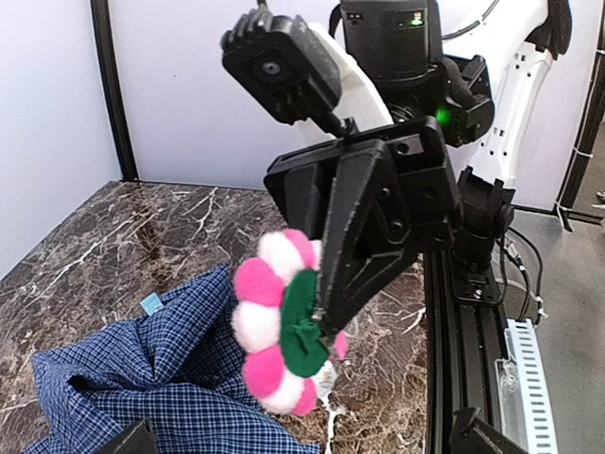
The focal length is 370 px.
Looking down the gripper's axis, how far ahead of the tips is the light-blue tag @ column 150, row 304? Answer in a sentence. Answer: The approach depth from the fingertips to the light-blue tag @ column 150, row 304 is about 240 mm.
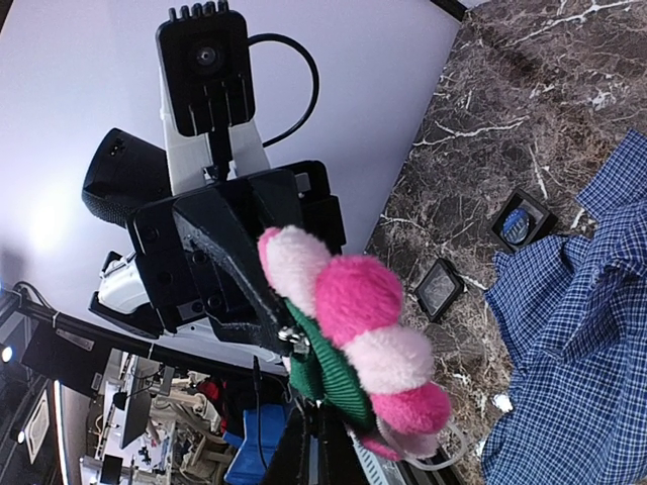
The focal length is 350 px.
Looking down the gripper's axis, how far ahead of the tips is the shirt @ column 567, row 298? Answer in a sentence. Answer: The approach depth from the fingertips to the shirt @ column 567, row 298 is about 121 mm.
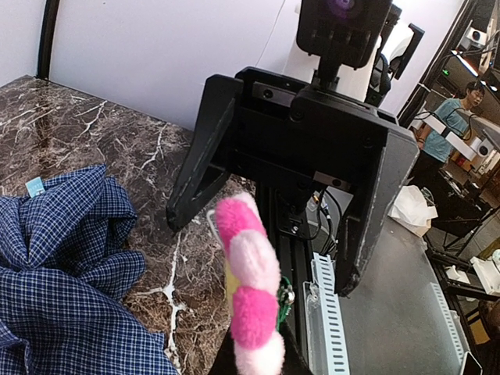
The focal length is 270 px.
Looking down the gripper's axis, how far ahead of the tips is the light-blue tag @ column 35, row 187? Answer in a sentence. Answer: The approach depth from the fingertips to the light-blue tag @ column 35, row 187 is about 146 mm.
